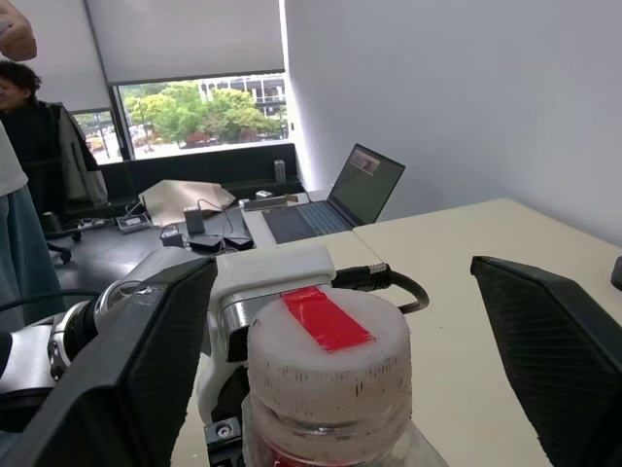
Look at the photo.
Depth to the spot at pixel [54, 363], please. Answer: Estimated at 27.3 cm.
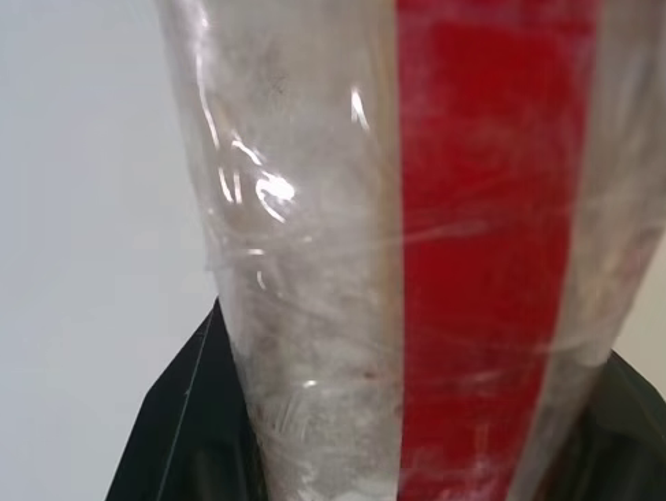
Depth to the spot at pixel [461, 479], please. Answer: Estimated at 6.5 cm.
